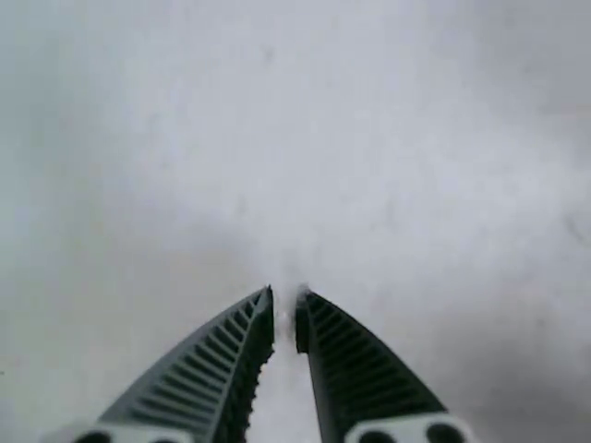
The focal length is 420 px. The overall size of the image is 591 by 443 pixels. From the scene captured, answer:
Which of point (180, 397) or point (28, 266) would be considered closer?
point (180, 397)

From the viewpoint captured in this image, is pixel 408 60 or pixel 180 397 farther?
pixel 408 60

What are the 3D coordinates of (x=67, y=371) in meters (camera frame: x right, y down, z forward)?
(-0.084, 0.056, 0.155)

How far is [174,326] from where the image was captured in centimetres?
15.7

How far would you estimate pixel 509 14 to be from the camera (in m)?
0.174

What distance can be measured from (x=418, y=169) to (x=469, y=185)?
0.80 inches

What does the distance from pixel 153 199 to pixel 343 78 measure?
3.56 inches

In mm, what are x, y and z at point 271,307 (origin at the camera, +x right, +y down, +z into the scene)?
(-7, 27, 130)

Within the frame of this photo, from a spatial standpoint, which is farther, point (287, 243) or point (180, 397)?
point (287, 243)

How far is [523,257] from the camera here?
15.9cm

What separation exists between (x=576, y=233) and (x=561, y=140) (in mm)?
37

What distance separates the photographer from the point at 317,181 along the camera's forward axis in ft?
0.540

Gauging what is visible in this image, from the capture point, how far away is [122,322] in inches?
6.20

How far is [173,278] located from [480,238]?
0.389 feet

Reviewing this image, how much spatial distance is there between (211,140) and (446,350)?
4.75 inches

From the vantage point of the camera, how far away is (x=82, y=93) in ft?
0.569

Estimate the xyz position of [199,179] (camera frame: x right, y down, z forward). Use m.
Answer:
(-0.038, -0.017, 0.166)

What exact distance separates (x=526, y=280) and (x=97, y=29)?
0.660 feet

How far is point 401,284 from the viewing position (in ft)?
0.519

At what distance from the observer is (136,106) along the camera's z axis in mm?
172

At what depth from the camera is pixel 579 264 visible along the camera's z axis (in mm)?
160
